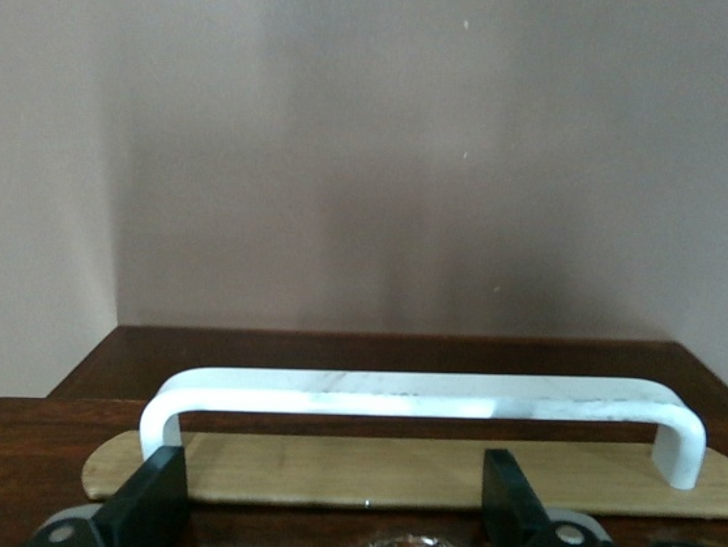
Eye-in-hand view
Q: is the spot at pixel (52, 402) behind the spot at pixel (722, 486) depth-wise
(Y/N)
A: Y.
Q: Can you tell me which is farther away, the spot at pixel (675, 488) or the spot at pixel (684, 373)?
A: The spot at pixel (684, 373).
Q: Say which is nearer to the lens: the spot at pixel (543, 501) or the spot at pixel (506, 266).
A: The spot at pixel (543, 501).
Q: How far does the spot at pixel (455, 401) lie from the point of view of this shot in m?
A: ~0.135 m.
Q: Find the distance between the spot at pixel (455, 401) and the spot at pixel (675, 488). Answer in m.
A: ~0.079 m.
